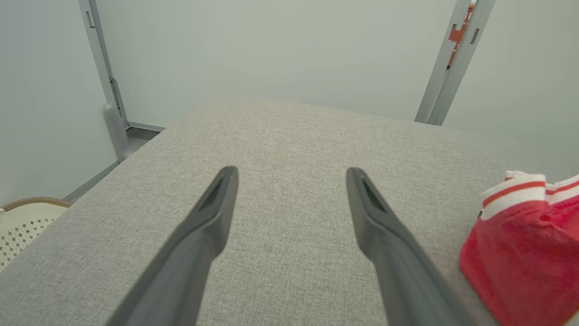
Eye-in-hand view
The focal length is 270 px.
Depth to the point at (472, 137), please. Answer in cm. I'd estimate 42.6 cm.
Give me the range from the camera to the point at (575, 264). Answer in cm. It's about 13.6 cm away.
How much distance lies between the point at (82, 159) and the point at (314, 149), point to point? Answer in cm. It's about 61.7 cm.
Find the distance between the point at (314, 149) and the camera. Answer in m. Roughly 0.354 m from the viewpoint.
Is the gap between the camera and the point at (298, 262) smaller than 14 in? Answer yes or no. yes
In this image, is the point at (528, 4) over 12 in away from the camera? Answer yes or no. yes
